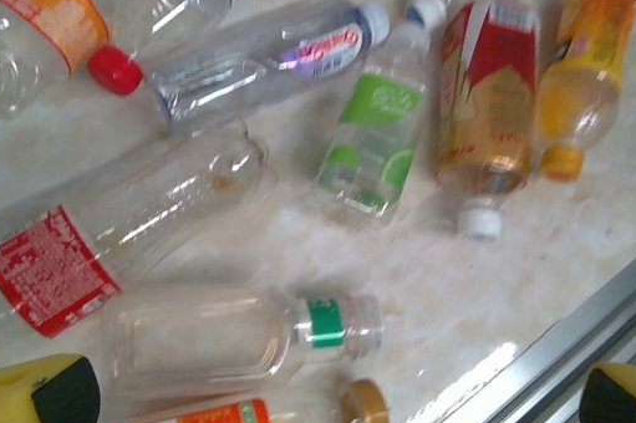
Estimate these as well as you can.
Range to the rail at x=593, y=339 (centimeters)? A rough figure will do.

39 cm

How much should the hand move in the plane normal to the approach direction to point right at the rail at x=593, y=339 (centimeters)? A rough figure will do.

right: 20 cm, down: 20 cm

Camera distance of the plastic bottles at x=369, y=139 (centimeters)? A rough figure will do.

32 cm

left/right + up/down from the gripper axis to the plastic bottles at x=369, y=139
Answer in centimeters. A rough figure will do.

right: 2 cm, down: 3 cm

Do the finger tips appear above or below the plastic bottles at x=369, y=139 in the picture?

below

